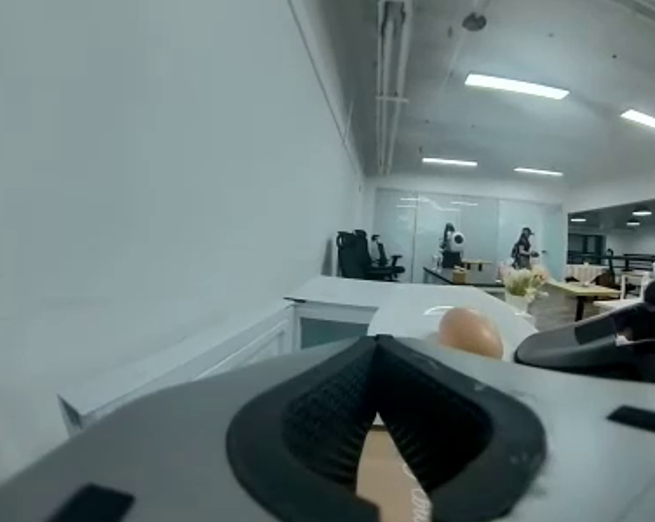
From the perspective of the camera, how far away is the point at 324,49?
4.856ft

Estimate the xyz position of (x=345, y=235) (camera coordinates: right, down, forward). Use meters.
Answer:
(0.170, -0.236, 2.487)

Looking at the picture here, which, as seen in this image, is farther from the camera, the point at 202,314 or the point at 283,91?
the point at 283,91

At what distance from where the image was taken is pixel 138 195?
49.4cm

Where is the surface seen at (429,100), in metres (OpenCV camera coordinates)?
(1.637, -2.650, 3.597)

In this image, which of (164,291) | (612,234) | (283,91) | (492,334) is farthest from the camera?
(612,234)

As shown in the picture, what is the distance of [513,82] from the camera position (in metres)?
1.80

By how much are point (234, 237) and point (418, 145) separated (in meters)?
4.98

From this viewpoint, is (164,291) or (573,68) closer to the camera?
(164,291)

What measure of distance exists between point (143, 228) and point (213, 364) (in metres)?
0.41

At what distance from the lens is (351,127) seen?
2970mm

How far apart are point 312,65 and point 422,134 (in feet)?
13.84

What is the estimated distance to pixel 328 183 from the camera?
2.22 meters

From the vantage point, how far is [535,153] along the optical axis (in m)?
4.22

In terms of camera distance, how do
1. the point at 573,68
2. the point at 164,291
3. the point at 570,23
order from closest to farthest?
the point at 164,291, the point at 570,23, the point at 573,68

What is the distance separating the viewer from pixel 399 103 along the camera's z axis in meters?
2.53

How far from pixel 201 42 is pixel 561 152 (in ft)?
21.23

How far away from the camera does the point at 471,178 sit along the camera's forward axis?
4.58 m

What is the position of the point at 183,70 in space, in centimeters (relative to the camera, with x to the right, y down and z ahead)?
(-36.3, -42.8, 50.0)

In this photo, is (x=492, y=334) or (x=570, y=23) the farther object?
(x=570, y=23)

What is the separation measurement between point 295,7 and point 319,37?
540 mm

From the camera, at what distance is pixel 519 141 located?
4.15 m

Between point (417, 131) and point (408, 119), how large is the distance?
0.42 meters
